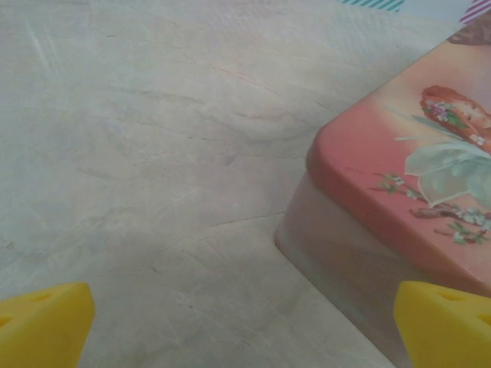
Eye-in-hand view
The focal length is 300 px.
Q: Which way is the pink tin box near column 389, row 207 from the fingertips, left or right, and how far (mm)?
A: Maybe 49 millimeters right.
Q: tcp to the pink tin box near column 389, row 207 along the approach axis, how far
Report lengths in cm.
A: Something like 1.8 centimeters.
